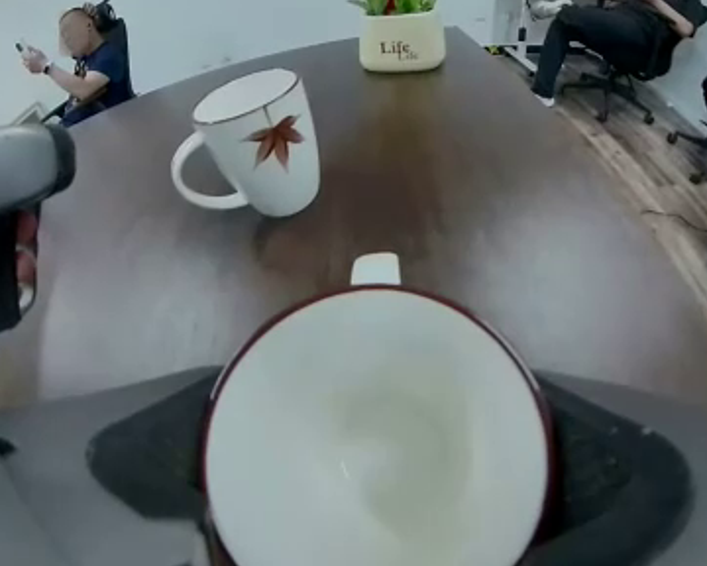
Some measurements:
Measured from the camera, the spot at (181, 207) is 26.0 cm away.
The camera is separated from the spot at (309, 85) by 35.1 cm.
Relative to the camera, the spot at (641, 285) sits at a depth of 14.2 cm.
The camera sees the spot at (336, 79) at a depth of 34.7 cm.
Going straight from the spot at (641, 285) to the spot at (321, 136) covers 30.0 cm.
The estimated depth of the spot at (124, 158) from the camera is 35.3 cm.
The depth of the spot at (321, 136) is 27.6 cm.
